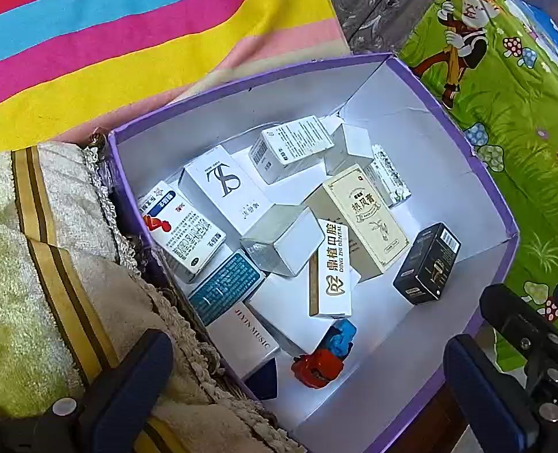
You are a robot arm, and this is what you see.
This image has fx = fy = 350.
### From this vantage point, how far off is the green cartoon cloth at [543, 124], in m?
0.420 meters

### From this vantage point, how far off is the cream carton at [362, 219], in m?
0.300 meters

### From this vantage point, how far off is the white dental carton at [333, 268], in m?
0.273 meters

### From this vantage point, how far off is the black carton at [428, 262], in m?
0.330 meters

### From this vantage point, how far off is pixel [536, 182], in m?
0.469 meters

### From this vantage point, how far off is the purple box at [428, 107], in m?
0.326 meters

